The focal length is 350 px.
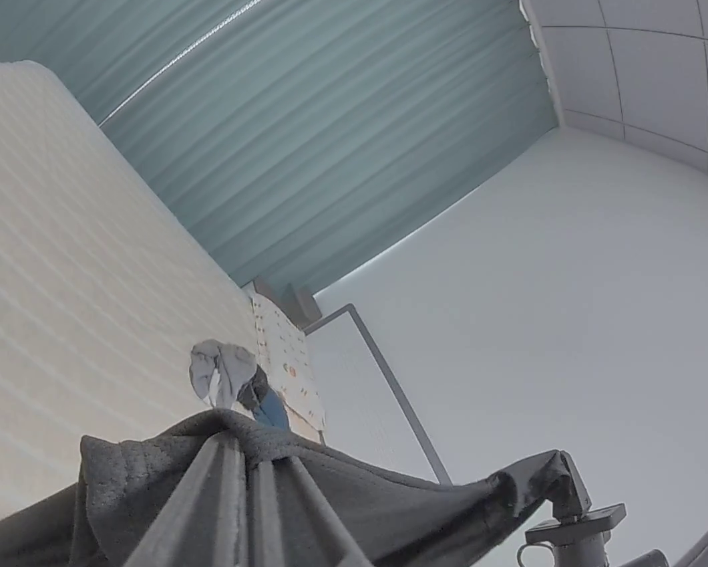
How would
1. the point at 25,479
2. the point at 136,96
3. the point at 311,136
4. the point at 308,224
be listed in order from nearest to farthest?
1. the point at 25,479
2. the point at 136,96
3. the point at 311,136
4. the point at 308,224

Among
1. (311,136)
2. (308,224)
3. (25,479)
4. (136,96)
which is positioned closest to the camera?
(25,479)

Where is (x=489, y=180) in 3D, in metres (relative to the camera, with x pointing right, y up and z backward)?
(0.985, 0.700, -2.426)

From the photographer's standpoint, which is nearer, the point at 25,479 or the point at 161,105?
the point at 25,479

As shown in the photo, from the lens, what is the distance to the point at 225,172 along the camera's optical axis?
5.792 feet

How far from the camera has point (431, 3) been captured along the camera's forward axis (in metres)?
1.68

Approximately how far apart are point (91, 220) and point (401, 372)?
1.46m

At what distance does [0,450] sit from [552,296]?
1949 millimetres

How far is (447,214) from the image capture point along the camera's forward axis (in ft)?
7.79

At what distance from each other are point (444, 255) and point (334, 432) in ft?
3.88

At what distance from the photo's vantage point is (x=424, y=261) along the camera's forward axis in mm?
2170

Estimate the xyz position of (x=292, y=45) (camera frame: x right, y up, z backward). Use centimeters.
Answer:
(-25.1, 123.1, -154.5)

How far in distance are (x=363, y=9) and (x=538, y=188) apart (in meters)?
1.49

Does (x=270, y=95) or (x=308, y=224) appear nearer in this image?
(x=270, y=95)

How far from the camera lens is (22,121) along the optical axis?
62.0 cm

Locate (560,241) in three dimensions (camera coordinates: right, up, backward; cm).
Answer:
(111.4, 20.2, -181.2)

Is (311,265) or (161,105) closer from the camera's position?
(161,105)

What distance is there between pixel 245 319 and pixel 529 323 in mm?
1319

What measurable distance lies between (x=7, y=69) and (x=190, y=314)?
1.09m

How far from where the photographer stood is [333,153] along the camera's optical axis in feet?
6.38

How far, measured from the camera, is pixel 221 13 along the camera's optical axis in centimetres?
132.6

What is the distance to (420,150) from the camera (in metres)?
2.14

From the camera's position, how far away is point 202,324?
113.2cm
